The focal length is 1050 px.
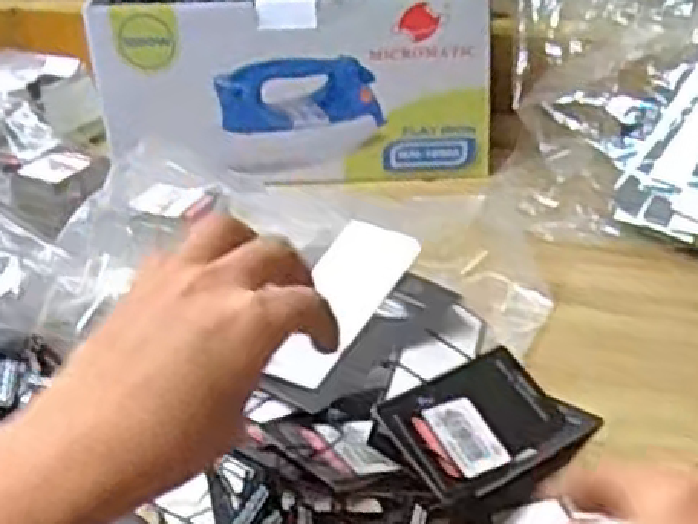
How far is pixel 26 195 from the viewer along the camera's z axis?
659 mm

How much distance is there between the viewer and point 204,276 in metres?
0.338

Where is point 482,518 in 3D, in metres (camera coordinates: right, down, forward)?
(0.056, 0.107, 0.434)

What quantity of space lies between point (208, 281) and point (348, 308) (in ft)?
0.551

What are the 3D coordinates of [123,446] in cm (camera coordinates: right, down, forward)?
(-6.5, 5.3, 30.3)

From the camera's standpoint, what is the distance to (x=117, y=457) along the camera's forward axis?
11.87 inches

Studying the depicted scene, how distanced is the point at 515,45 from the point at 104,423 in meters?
0.509

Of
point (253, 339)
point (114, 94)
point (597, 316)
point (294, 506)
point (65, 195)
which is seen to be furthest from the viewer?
point (114, 94)

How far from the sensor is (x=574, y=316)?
580mm

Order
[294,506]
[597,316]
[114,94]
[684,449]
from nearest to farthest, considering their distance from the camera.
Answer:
[294,506] < [684,449] < [597,316] < [114,94]

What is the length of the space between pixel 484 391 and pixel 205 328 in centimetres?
19.0

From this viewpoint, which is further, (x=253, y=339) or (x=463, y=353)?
(x=463, y=353)

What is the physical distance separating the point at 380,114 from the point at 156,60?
0.156m

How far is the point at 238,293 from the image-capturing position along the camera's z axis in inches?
13.08

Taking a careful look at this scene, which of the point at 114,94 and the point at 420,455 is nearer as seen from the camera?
the point at 420,455

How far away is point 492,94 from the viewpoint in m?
0.728

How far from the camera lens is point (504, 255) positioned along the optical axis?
0.621 metres

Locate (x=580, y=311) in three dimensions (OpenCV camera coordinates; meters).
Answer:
(0.130, 0.028, 0.584)

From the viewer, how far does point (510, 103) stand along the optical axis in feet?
2.389

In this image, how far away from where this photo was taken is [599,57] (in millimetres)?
716

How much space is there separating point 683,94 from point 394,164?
204 mm

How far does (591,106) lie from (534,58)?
6.9 cm

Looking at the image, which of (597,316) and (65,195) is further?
(65,195)
